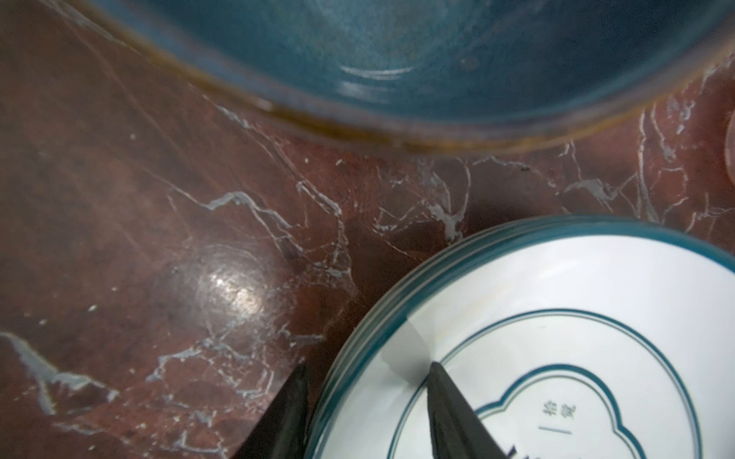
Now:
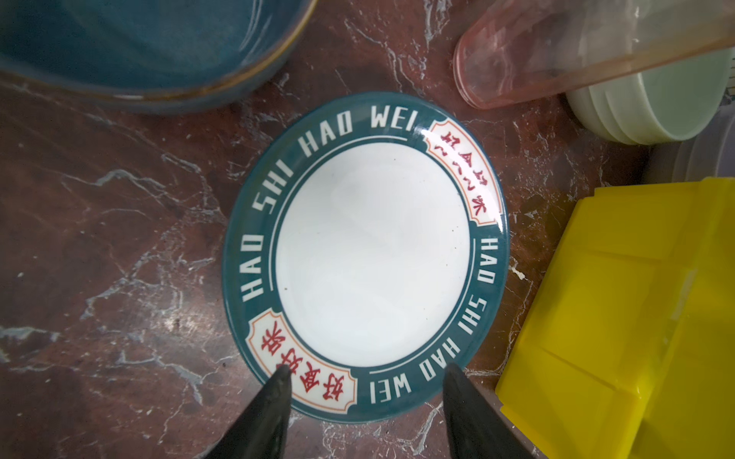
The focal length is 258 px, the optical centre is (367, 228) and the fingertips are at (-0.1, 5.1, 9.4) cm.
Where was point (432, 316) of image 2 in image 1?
out of view
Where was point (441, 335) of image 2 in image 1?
out of view
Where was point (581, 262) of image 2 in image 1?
out of view
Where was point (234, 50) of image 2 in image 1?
[442, 46]
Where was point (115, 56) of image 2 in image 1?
[281, 30]
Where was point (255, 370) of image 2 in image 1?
out of view
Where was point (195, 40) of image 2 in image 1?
[392, 22]
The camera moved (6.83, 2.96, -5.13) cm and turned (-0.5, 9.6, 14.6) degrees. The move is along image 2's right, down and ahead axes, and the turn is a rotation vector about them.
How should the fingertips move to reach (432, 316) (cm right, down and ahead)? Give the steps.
Same point in image 1: out of view, so can't triangulate
Depth by eye ≈ 20.3 cm
Right of the camera ≈ 5.1 cm
Down from the camera ≈ 6.4 cm
Offset = (right, down, depth) − fingertips = (5.1, 6.4, 20.3) − (-0.1, 5.1, 9.4) = (5.2, 1.3, 10.9) cm
If I closed now, would that point be between the fingertips? no
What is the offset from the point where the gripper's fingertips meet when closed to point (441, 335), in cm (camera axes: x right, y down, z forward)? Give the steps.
Same point in image 1: out of view, so can't triangulate
Depth by eye ≈ 20.4 cm
Right of the camera ≈ 5.9 cm
Down from the camera ≈ 7.9 cm
Offset = (right, down, depth) − fingertips = (5.9, 7.9, 20.4) − (-0.1, 5.1, 9.4) = (6.0, 2.8, 11.0) cm
If I closed now, would that point be between the fingertips? no
